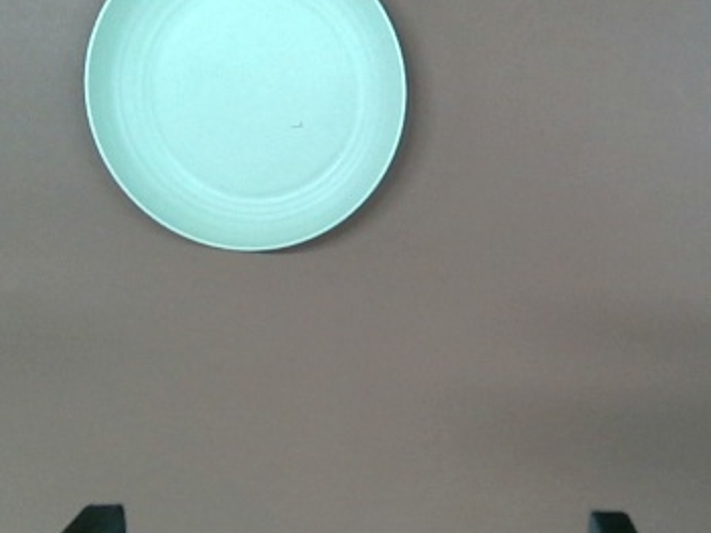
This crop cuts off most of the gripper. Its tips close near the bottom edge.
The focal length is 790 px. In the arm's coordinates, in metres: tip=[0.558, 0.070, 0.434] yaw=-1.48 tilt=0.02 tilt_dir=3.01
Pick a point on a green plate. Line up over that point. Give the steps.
Green plate: at (246, 88)
Spot straight below the gripper: (399, 244)
Error right in the picture ≈ -0.109 m
Error up in the picture ≈ 0.114 m
Picture right, in the arm's axes = (cos(yaw), sin(yaw)) = (cos(-1.48), sin(-1.48)) = (0.091, -0.996)
Picture up, in the arm's axes = (-sin(yaw), cos(yaw)) = (0.996, 0.091)
Move = error right × picture right + error up × picture up = -0.109 × (0.091, -0.996) + 0.114 × (0.996, 0.091) = (0.104, 0.119) m
New position = tip + move = (0.558, 0.070) + (0.104, 0.119) = (0.662, 0.189) m
Length of the move = √(0.104² + 0.119²) = 0.158 m
Lined up already (within 0.02 m)? 0.158 ≥ 0.02, so no
